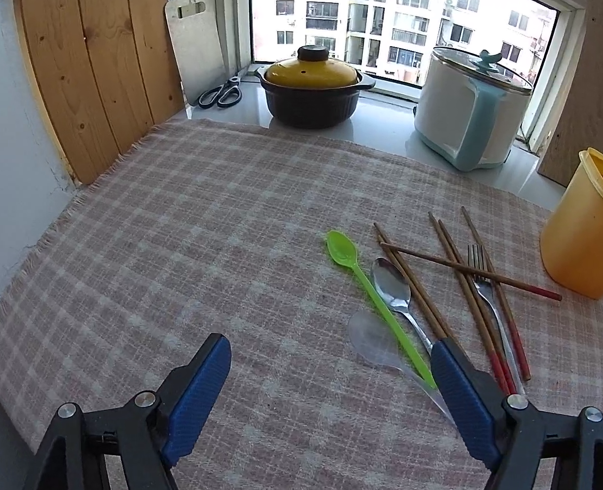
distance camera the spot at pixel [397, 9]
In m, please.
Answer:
0.430 m
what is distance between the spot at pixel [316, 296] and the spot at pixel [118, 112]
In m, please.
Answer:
0.433 m
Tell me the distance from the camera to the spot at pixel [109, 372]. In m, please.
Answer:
0.212 m
